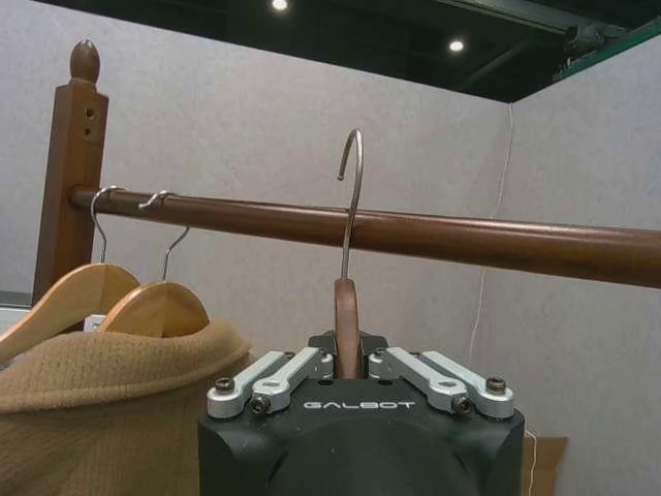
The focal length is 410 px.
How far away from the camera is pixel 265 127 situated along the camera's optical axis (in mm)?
1782

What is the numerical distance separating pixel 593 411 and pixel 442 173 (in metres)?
1.174

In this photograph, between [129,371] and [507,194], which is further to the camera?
[507,194]

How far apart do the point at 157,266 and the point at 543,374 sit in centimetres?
160.7

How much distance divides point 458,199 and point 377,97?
63.2cm

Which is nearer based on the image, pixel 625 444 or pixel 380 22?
pixel 625 444

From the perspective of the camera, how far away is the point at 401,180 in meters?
1.932

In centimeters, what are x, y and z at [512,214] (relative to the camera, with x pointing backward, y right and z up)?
(-193.2, 89.1, 17.8)

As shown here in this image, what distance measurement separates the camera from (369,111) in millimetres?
1877

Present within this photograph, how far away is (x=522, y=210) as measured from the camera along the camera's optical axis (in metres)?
1.874

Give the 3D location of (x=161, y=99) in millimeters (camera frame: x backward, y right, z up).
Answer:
(-1687, -693, 638)

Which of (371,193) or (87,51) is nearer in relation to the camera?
(87,51)

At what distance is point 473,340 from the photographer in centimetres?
205.6

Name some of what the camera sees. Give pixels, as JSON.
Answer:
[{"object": "wooden hanger", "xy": [347, 329]}]

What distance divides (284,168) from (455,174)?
2.775ft

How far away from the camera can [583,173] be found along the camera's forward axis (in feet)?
4.929

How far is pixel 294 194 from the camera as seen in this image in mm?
1825

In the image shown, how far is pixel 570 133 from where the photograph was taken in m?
1.626
